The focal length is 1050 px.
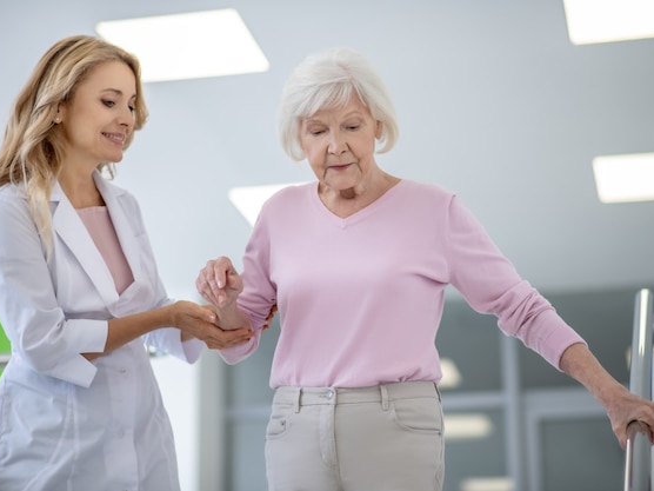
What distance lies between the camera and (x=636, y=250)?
8.95m

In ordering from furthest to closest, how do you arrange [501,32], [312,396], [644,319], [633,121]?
[633,121], [501,32], [644,319], [312,396]

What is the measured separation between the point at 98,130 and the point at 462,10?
314 centimetres

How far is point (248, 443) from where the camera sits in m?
10.5

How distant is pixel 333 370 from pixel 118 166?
5499 millimetres

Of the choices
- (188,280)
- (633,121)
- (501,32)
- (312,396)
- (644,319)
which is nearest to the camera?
(312,396)

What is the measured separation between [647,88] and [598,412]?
4.50 meters

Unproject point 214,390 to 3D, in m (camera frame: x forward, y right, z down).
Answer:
(10.62, -1.14, 1.47)

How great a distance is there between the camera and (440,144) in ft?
22.7

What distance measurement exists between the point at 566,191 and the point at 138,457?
5842mm

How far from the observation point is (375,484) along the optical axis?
2.03 meters

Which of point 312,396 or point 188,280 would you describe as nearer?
point 312,396

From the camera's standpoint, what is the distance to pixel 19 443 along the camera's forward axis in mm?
2239

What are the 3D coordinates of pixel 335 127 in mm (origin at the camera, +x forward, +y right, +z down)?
(2232, 19, -251)

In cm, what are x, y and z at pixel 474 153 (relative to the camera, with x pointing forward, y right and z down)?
(704, 99, -62)

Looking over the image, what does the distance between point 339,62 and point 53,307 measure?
81cm

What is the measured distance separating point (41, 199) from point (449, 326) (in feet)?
26.5

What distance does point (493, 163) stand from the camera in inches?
283

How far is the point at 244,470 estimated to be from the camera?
1042 centimetres

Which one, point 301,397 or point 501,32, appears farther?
point 501,32

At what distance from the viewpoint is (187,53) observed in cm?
570

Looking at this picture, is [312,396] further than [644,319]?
No

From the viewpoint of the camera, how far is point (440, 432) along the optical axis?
2116 millimetres
